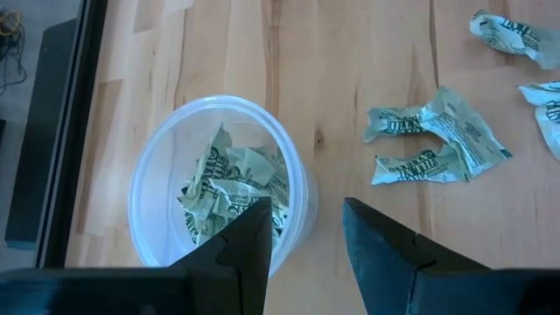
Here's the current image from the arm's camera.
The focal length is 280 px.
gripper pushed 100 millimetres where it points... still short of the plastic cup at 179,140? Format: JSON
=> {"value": false}
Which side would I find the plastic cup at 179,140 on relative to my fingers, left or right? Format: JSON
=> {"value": "left"}
